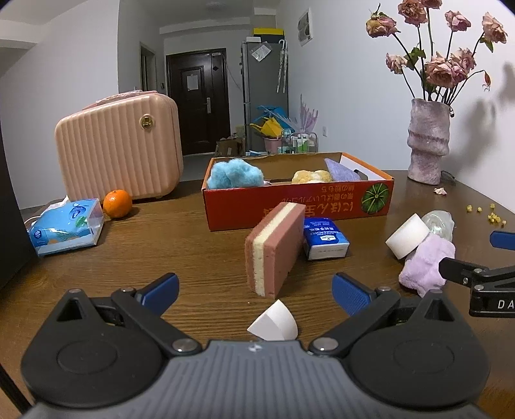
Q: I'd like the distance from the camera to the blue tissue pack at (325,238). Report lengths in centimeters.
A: 29.5 centimeters
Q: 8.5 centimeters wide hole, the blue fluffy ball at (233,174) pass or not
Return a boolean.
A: true
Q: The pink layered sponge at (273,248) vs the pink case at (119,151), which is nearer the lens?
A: the pink layered sponge
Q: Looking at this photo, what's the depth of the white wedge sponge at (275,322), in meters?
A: 0.178 meters
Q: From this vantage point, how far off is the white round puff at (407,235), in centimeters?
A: 25.3 centimeters
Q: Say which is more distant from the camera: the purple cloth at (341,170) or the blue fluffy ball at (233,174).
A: the purple cloth
